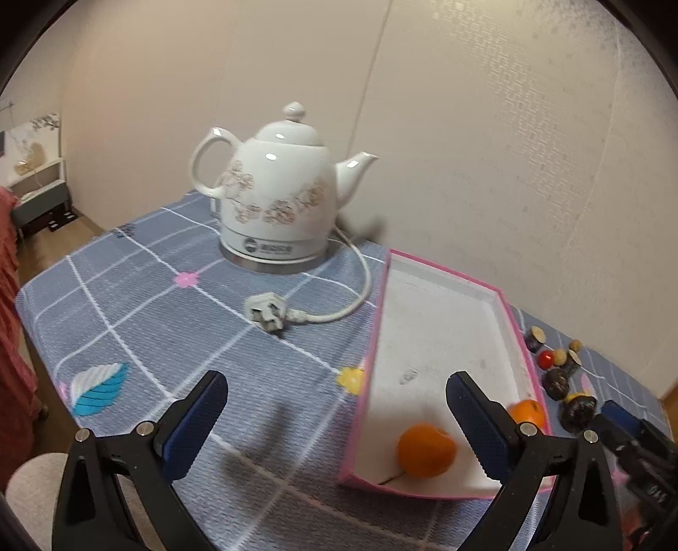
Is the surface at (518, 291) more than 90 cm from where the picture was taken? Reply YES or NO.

NO.

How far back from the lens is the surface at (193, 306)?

Estimated at 23.2 cm.

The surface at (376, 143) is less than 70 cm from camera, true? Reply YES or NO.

YES.

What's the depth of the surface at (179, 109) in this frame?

42.6 cm, roughly.

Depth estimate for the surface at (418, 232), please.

It's 40.6 cm away.

